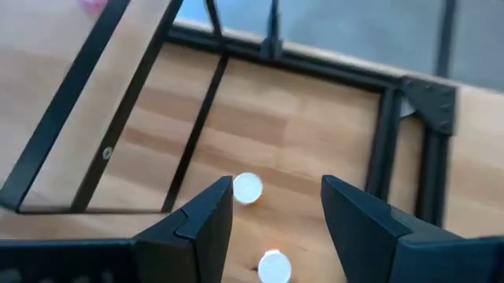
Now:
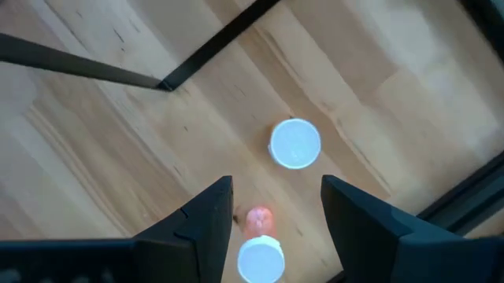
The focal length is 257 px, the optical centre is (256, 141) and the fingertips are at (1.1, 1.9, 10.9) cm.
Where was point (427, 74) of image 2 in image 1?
[303, 111]
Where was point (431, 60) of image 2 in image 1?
[299, 104]
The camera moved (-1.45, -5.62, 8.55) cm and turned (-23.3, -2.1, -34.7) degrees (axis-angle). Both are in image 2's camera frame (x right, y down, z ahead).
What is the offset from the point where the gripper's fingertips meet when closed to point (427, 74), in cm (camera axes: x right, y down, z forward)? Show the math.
Same point in image 1: (303, 111)
Lens distortion: small
Corrected for the turn = (303, 111) rotated by (23.3, 2.1, 34.7) degrees = (361, 41)
Shift in x = 361 - 427 = -66 px
Pixels from centre = 361 - 256 = 105 px
Depth = (focal length × move right - pixels from centre × move ahead) / shift = (257 × (-1.45) - 105 × 8.55) / (-66) = (-372.65 - 897.75) / (-66) = -1270.4 / (-66) = 19.2 cm
Right of the camera ≈ 12.9 cm
Down from the camera ≈ -5.1 cm
From the fingertips = (right, down, depth) - fingertips = (12.9, -5.1, 19.2) - (1.1, 1.9, 10.9) = (11.8, -7.0, 8.3) cm
Between the fingers? no
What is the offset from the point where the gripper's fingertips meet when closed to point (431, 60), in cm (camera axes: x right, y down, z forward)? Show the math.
Same point in image 1: (299, 104)
Lens distortion: small
Corrected for the turn = (299, 104) rotated by (23.3, 2.1, 34.7) degrees = (363, 32)
Shift in x = 363 - 431 = -68 px
Pixels from centre = 363 - 256 = 107 px
Depth = (focal length × move right - pixels from centre × move ahead) / shift = (257 × (-1.45) - 107 × 8.55) / (-68) = (-372.65 - 914.85) / (-68) = -1287.5 / (-68) = 18.9 cm
Right of the camera ≈ 13.0 cm
Down from the camera ≈ -6.1 cm
From the fingertips = (right, down, depth) - fingertips = (13.0, -6.1, 18.9) - (1.1, 1.9, 10.9) = (11.9, -8.0, 8.0) cm
Between the fingers? no
